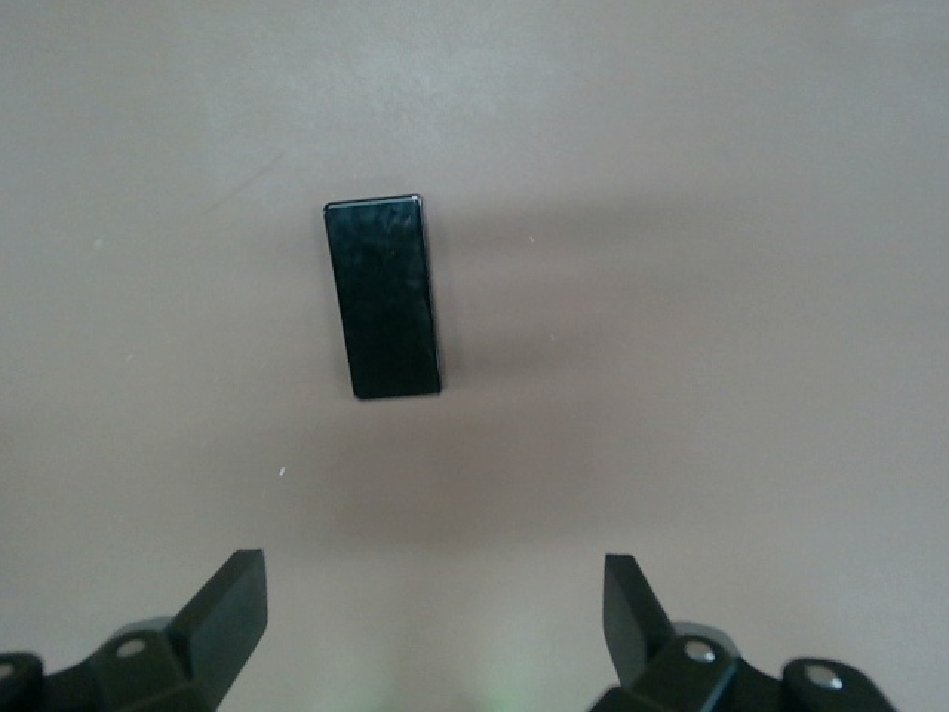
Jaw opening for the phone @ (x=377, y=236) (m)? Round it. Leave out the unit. 0.07
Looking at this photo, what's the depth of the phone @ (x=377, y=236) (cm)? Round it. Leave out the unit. 42
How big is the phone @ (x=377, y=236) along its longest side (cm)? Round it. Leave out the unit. 16
